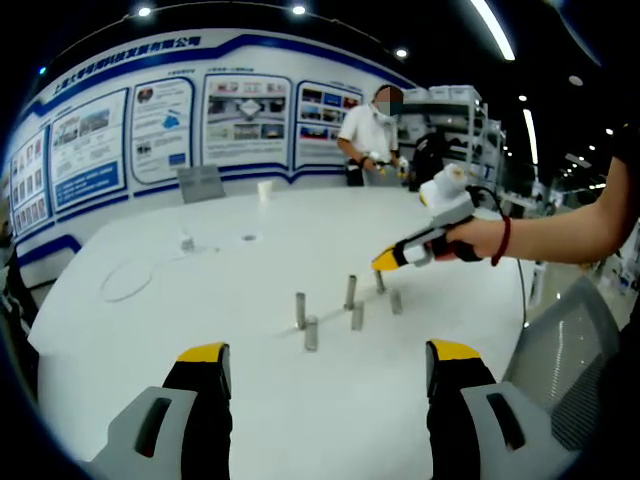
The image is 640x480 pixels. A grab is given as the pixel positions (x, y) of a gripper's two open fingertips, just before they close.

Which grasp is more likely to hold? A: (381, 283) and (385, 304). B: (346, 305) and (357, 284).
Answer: B

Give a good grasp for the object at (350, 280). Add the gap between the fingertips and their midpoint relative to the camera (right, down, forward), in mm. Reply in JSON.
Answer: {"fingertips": [[334, 289], [367, 297]], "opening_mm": 52, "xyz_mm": [39, 74, 312]}

